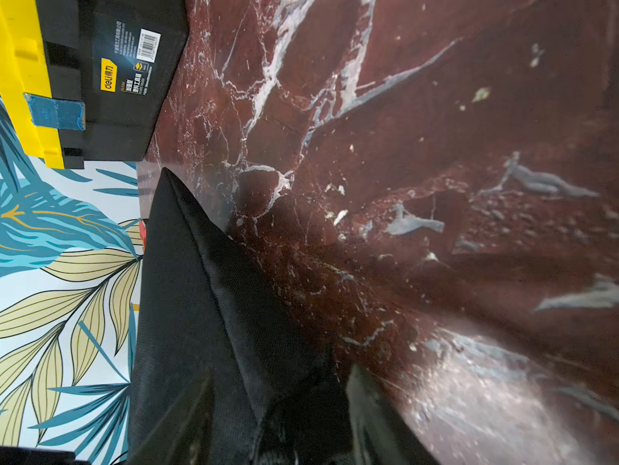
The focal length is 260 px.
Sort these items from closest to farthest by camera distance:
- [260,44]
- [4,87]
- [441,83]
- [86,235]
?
[441,83], [260,44], [4,87], [86,235]

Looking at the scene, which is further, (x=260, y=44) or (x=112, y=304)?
(x=112, y=304)

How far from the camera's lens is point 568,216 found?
3.54 inches

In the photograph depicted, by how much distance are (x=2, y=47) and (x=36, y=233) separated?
440mm

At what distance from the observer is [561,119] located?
0.290ft

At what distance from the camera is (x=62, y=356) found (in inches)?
20.73

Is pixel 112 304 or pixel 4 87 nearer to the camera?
pixel 4 87

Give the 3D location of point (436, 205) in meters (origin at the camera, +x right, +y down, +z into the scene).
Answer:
(0.052, -0.011, 0.116)

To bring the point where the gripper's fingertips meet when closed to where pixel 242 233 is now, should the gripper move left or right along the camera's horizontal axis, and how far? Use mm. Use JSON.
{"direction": "left", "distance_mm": 53}

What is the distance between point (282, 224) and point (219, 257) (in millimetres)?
52

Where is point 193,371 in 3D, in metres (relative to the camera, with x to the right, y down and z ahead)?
(-0.074, 0.082, 0.158)

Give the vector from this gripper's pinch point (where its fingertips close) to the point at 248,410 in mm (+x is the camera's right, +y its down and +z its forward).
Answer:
(-22, 37, 40)

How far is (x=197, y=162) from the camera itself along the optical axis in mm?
299

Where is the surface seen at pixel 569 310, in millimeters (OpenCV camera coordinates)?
(80, 23, 92)

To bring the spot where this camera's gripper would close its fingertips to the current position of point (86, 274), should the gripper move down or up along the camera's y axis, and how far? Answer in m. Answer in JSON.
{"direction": "down", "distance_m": 0.044}

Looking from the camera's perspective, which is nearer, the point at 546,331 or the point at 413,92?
the point at 546,331

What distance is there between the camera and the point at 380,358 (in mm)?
143

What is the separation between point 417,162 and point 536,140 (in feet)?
0.12

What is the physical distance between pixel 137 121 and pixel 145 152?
0.12 m

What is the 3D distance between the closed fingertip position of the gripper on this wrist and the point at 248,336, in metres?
0.06

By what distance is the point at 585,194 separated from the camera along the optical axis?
87mm

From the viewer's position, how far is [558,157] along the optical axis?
0.295ft

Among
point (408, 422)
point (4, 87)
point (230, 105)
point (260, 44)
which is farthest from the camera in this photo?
point (4, 87)

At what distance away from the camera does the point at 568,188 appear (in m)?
0.09

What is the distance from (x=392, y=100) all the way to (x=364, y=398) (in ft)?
0.38

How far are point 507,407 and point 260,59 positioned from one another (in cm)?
22.9

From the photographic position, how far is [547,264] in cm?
9.4
